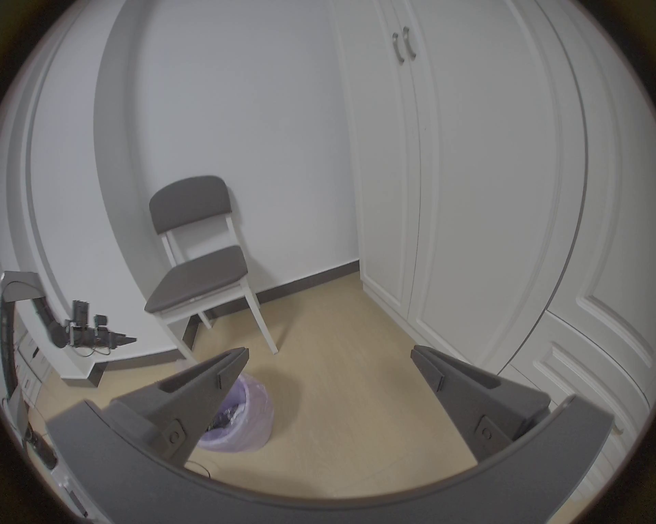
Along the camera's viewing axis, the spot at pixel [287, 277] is 107.5 cm out.
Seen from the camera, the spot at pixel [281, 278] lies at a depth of 106.3 cm.
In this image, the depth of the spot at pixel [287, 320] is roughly 92.5 cm.
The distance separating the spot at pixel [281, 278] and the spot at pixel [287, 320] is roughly 26.6 cm.
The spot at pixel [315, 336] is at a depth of 80.8 cm.
